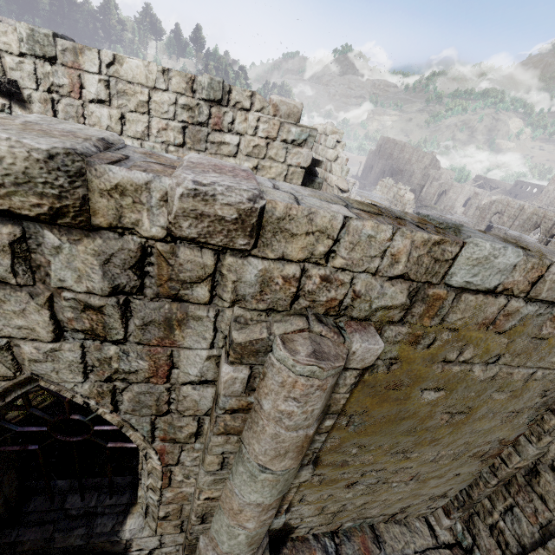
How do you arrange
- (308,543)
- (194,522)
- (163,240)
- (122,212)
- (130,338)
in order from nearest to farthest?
(122,212) < (163,240) < (130,338) < (194,522) < (308,543)

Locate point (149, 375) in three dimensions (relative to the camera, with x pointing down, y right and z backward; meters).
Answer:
(0.87, -1.13, -2.46)

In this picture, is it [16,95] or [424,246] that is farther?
[16,95]

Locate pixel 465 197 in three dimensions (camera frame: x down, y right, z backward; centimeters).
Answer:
(-1883, 4406, -6512)

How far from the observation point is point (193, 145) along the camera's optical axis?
5207 millimetres

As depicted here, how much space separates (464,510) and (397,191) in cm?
2078

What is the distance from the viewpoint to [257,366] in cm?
231

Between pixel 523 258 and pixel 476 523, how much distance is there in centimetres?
621

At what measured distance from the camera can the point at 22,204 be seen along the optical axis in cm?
155

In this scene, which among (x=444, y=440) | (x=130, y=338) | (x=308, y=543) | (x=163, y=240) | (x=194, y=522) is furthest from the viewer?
(x=308, y=543)

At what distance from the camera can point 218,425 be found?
2625 millimetres

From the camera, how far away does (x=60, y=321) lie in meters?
2.03

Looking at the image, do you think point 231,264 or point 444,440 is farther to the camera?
point 444,440

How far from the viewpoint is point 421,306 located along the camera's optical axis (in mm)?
2629

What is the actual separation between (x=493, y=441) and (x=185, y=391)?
5.20m

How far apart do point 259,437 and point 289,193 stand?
83.2 inches

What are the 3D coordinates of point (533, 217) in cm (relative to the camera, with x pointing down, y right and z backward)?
(-841, 3575, -3872)

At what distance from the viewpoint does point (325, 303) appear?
2.39 metres

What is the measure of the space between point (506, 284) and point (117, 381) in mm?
3716

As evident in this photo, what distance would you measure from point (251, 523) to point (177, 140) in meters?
5.85

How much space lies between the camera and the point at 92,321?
81.6 inches

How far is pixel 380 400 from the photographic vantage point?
3.29 metres

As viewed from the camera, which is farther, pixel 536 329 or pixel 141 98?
pixel 141 98
